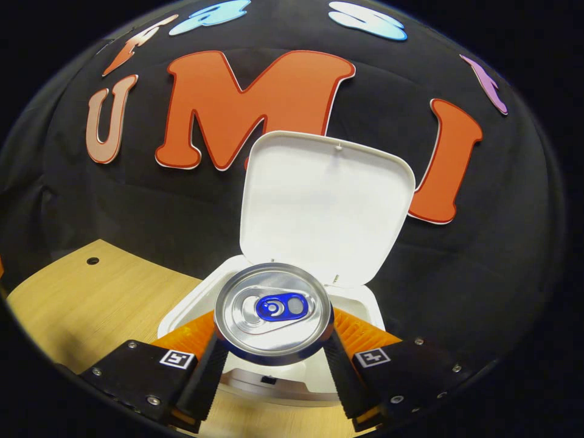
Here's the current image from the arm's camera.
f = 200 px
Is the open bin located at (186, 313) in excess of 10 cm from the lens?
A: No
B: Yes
B
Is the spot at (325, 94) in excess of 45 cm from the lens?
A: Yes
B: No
B
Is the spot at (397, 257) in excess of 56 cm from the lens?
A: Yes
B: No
B
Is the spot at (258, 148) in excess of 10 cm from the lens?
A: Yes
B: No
A
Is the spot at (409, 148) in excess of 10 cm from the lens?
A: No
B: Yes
B
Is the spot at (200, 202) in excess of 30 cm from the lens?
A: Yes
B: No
A
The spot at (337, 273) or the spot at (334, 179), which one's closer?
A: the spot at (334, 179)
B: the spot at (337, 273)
A
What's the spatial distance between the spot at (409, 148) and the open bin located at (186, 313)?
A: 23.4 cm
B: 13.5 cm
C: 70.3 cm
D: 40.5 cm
D
